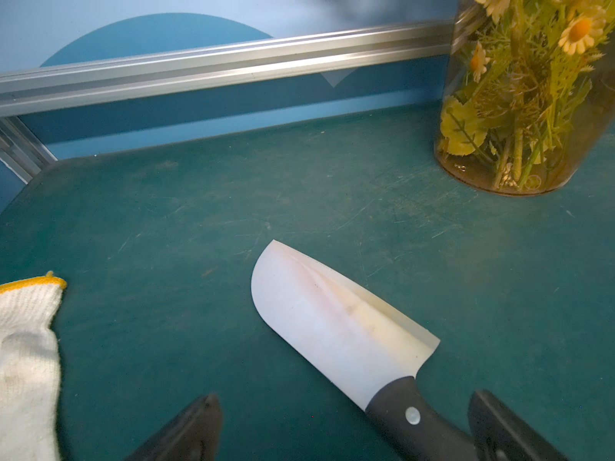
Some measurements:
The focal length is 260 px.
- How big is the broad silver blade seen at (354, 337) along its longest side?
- 12.8 centimetres
